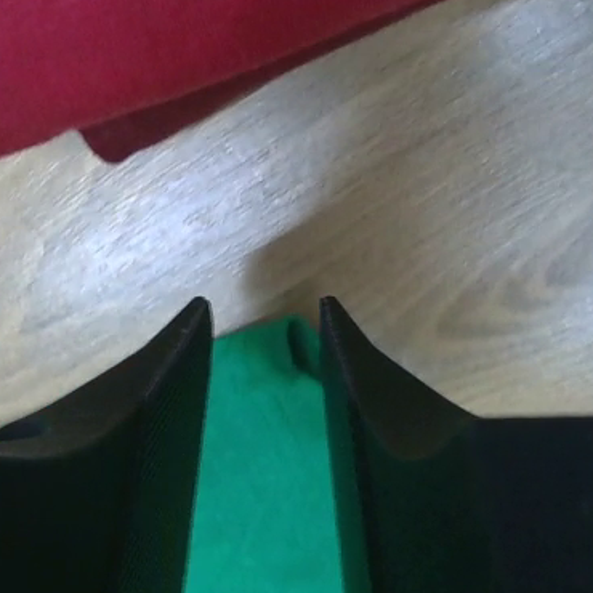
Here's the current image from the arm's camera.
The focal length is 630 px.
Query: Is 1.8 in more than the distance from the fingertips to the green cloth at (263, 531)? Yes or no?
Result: no
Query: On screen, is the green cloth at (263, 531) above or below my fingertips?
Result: below
